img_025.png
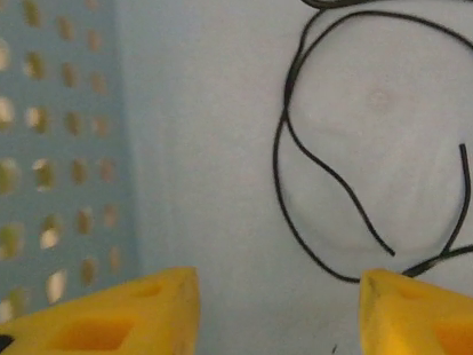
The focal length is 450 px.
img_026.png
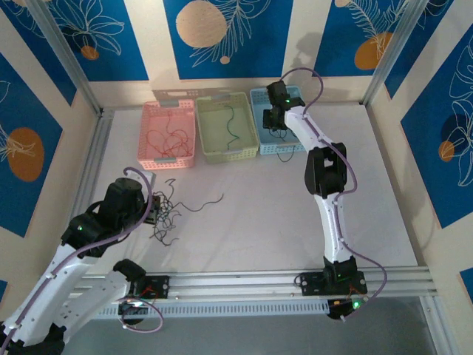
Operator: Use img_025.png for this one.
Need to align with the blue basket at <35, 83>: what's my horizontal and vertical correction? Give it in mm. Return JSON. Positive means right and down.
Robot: {"right_mm": -65, "down_mm": -29}
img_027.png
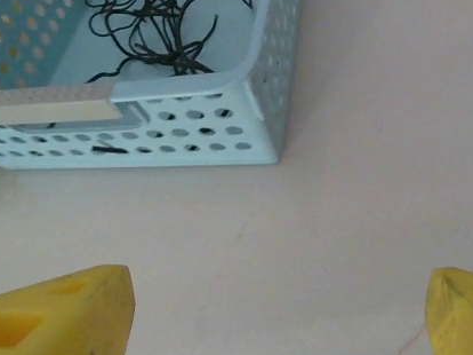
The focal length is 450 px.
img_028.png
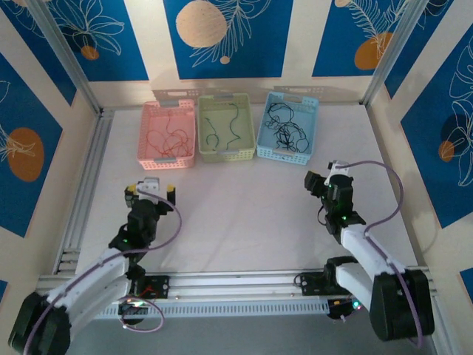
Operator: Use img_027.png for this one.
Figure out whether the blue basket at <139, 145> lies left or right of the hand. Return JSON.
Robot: {"value": "left"}
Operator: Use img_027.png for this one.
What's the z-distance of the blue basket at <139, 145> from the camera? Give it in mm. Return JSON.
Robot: {"value_mm": 243}
